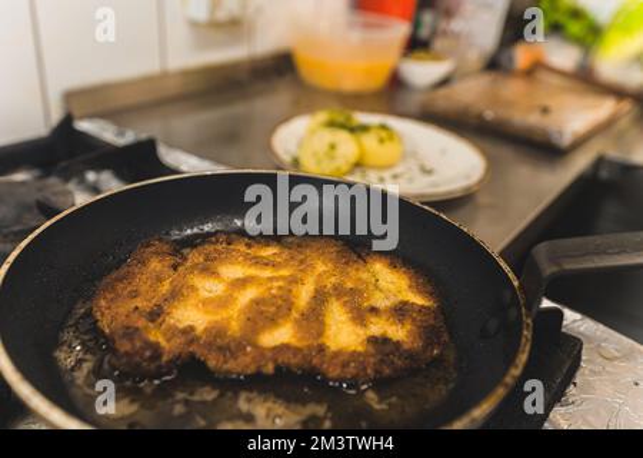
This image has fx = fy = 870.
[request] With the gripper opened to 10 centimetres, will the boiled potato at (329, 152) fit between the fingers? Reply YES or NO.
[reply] YES.
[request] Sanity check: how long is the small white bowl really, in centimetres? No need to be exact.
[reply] 10 centimetres.
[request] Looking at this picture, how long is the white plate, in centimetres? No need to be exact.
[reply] 28 centimetres.
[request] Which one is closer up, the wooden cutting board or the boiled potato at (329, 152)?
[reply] The boiled potato.
